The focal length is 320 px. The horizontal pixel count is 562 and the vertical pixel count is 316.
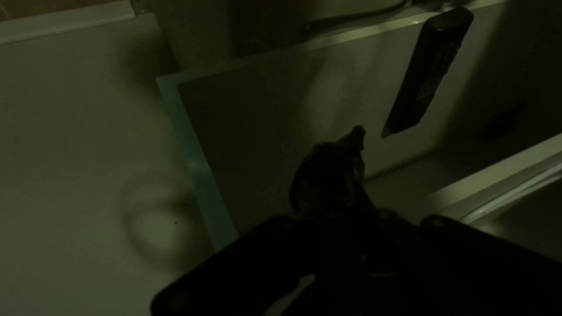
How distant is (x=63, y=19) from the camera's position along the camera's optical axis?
912 mm

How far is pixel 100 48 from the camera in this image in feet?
2.869

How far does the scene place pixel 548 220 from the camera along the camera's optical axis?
667mm

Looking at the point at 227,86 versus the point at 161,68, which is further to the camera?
the point at 161,68

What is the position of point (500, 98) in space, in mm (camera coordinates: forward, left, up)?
(636, -428, 122)

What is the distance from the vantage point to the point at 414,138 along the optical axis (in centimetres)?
60.9

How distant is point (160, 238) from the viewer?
630 mm

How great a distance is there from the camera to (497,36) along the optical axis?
1.504 ft

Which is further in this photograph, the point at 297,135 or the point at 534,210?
the point at 534,210

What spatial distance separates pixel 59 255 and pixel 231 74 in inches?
21.34

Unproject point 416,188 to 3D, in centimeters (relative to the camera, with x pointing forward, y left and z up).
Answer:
(66.9, -27.7, -5.9)

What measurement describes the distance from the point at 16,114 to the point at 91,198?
1.003 feet

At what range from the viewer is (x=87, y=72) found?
831 millimetres

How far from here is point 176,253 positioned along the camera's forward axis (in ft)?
2.015

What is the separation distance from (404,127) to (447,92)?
0.316 feet

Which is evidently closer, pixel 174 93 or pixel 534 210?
pixel 174 93

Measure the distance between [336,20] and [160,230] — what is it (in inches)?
20.34

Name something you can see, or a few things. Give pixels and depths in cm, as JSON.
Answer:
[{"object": "packet", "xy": [327, 177], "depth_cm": 15.2}]
